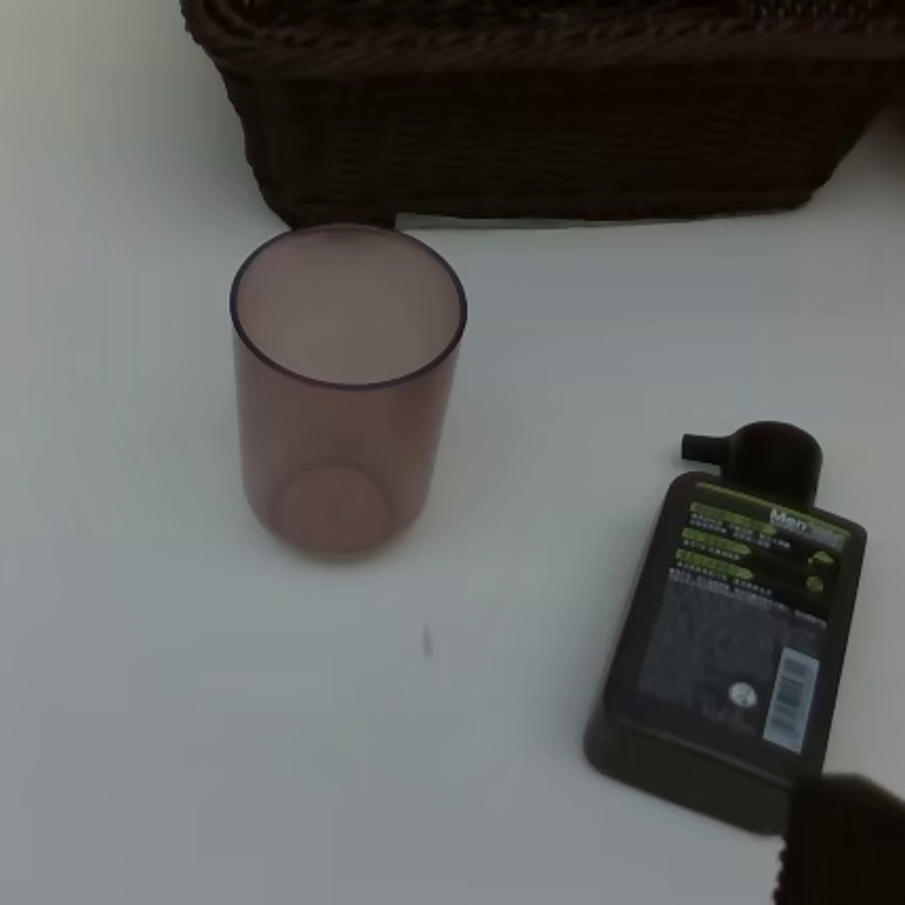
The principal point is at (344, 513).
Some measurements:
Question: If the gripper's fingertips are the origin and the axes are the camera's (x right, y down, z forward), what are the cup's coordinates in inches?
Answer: (-0.1, -3.7, 11.4)

